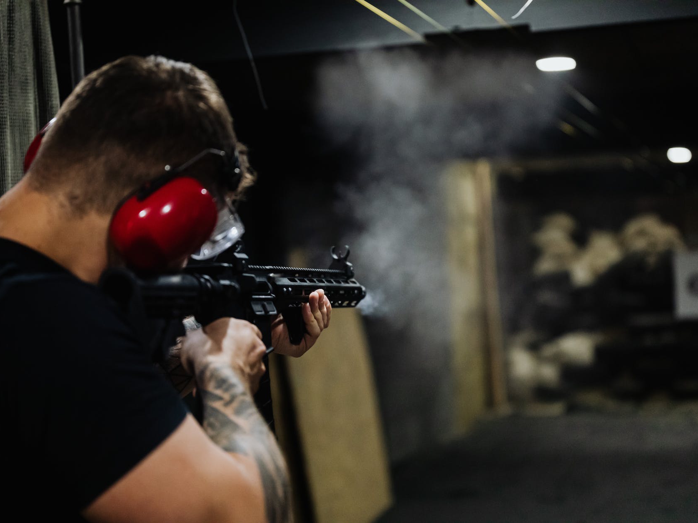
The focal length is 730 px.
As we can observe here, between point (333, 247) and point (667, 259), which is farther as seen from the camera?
point (667, 259)

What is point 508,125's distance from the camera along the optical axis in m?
5.44

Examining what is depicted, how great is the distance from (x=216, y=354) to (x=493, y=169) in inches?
254

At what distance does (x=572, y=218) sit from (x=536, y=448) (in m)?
2.84

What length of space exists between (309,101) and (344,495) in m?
2.08

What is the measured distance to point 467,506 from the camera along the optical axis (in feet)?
13.5

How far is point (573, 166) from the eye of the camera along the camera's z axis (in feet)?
23.6

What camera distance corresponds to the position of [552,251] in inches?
289

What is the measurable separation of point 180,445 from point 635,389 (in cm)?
693

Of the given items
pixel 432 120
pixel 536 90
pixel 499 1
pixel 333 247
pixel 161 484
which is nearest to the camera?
pixel 161 484

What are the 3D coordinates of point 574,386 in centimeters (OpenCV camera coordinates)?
(220, 122, 714)

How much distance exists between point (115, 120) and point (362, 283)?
368cm

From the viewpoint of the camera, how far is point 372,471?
4.20m

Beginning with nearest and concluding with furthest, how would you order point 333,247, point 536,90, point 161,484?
point 161,484 → point 333,247 → point 536,90

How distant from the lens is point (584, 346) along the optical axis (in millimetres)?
7171

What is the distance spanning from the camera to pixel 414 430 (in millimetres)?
5304

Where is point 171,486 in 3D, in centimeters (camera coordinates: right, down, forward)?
(-18, 23, 75)

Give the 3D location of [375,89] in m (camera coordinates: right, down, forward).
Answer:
(0.14, -0.91, 3.89)

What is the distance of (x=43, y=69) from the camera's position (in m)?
1.99

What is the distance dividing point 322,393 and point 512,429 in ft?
9.03

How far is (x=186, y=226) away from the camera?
0.94m

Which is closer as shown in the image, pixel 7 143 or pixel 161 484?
pixel 161 484
